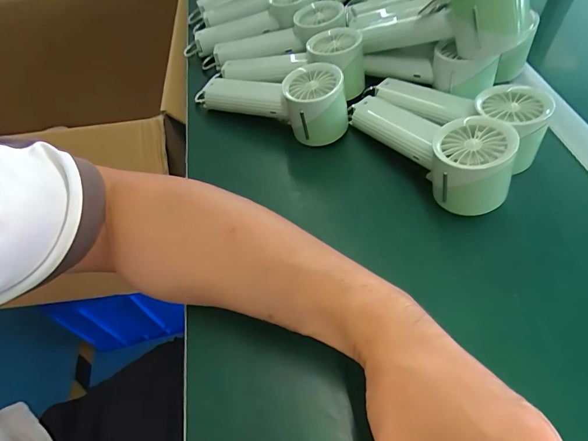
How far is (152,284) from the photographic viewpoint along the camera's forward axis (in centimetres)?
28.2

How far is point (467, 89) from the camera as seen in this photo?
1.278 feet

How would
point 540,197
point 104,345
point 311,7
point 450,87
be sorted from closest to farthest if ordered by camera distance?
1. point 540,197
2. point 450,87
3. point 311,7
4. point 104,345

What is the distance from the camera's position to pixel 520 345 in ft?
0.96

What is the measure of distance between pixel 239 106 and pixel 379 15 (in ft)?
0.79

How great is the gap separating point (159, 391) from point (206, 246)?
245 millimetres

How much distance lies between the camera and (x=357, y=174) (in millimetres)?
364

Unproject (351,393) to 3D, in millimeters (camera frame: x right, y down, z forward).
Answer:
(42, 125, 261)

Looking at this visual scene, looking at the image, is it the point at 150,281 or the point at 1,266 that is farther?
the point at 150,281

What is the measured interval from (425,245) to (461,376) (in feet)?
0.59

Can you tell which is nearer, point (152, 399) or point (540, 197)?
point (540, 197)

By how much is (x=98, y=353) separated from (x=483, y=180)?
1.11 m

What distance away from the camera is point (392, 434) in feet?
0.57

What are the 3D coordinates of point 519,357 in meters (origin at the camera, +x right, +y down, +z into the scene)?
(0.179, 0.109, 0.288)

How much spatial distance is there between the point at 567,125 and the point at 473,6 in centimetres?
13.3

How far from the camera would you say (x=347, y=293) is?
213 millimetres

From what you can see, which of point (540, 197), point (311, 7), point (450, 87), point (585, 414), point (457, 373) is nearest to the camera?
point (457, 373)

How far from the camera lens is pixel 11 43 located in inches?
33.24

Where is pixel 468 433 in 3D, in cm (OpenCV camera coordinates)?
(7.6, 9.2, 15.7)

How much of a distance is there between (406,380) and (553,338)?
185 mm

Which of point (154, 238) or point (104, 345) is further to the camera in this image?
point (104, 345)

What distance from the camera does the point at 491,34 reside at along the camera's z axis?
330 millimetres

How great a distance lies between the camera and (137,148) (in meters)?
0.46
